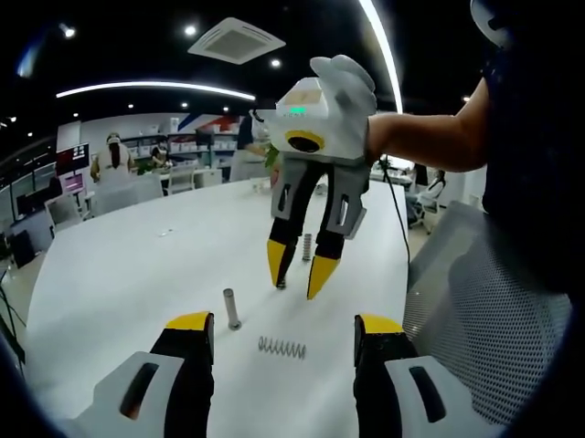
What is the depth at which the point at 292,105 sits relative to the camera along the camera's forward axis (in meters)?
0.111

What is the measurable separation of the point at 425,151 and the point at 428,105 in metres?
5.069

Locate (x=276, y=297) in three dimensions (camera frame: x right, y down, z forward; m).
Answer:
(-0.017, 0.104, 0.267)

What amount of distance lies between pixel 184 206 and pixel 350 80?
2.666 feet

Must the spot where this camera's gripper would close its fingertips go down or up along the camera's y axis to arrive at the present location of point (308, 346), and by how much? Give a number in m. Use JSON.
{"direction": "down", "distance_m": 0.077}

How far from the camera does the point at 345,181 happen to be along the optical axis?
160mm

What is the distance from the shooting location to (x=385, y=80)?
2.758 m

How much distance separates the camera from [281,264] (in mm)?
184

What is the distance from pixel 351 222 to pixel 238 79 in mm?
4681

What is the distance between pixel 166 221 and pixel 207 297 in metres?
0.448

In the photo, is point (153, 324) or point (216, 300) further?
point (216, 300)

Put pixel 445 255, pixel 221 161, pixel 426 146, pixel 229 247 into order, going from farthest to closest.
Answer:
1. pixel 221 161
2. pixel 229 247
3. pixel 445 255
4. pixel 426 146

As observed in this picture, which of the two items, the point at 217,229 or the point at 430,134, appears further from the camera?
the point at 217,229

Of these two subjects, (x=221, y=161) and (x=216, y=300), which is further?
(x=221, y=161)

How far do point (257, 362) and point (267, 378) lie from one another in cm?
2.2

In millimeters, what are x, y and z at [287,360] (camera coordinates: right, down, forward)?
(-1, 142, 168)

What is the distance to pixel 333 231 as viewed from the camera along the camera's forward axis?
0.164 meters

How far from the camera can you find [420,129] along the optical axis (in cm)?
18.1

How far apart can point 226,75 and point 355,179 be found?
4.538m

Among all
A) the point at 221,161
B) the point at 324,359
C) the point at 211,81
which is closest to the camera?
the point at 324,359

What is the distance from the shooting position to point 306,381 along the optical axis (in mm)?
142

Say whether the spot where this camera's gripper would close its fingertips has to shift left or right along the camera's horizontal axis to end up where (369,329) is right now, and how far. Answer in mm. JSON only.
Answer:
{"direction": "right", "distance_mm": 40}

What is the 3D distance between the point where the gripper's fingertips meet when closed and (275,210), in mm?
104

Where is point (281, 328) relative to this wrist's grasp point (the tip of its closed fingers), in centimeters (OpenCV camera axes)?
(-1.2, 6.7, 9.7)

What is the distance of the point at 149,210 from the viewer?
706 millimetres

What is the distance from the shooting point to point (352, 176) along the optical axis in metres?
0.157

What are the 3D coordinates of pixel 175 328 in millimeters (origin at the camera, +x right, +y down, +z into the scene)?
(-60, 54, 79)
